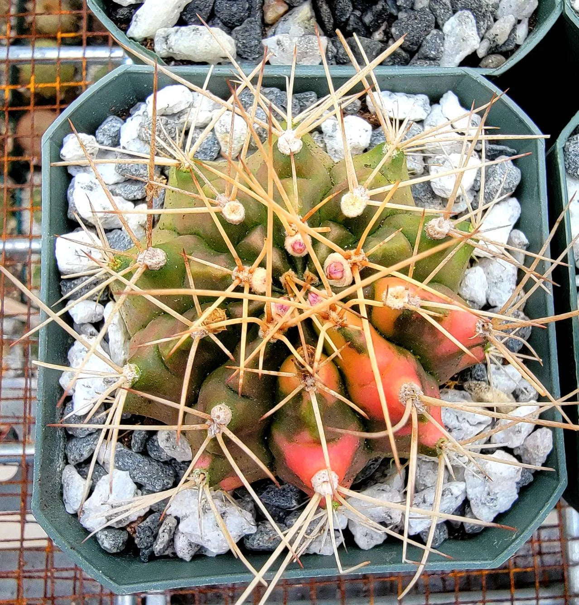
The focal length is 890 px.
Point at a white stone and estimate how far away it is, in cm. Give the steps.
Position in the image: (207, 522)
Edges: (169, 507), (253, 533)
Apparent size = √((253 − 169)² + (533 − 507)²) = 88 px
Real size ≈ 1.5 cm
Distance = focal length × real size / apparent size = 890 × 1.5 / 88 = 15.2 cm
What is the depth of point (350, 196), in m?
0.125
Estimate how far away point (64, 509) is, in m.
0.155
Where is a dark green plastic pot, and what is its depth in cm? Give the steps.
Position in the image: (58, 345)
Edges: (36, 436), (544, 236)
Apparent size = √((544 − 36)² + (436 − 236)²) = 546 px
Real size ≈ 9.5 cm
Distance = focal length × real size / apparent size = 890 × 9.5 / 546 = 15.5 cm
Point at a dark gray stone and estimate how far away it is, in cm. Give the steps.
Position in the image: (144, 469)
Edges: (115, 454), (172, 484)
Apparent size = √((172 − 115)² + (484 − 454)²) = 64 px
Real size ≈ 1.1 cm
Distance = focal length × real size / apparent size = 890 × 1.1 / 64 = 15.3 cm
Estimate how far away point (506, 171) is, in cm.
15.9
